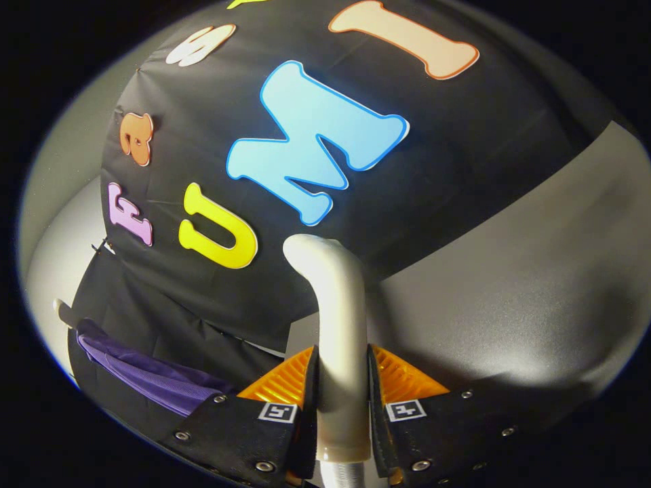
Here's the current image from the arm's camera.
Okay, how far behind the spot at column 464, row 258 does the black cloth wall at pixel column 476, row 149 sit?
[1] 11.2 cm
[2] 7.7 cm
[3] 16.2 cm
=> 3
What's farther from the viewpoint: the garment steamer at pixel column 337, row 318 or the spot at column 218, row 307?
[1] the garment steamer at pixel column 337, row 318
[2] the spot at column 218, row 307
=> 2
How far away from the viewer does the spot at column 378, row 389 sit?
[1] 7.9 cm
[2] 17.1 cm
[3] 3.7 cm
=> 1
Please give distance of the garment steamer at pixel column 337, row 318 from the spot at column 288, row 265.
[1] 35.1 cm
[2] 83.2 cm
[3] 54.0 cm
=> 3
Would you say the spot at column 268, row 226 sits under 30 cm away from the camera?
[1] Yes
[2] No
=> 2
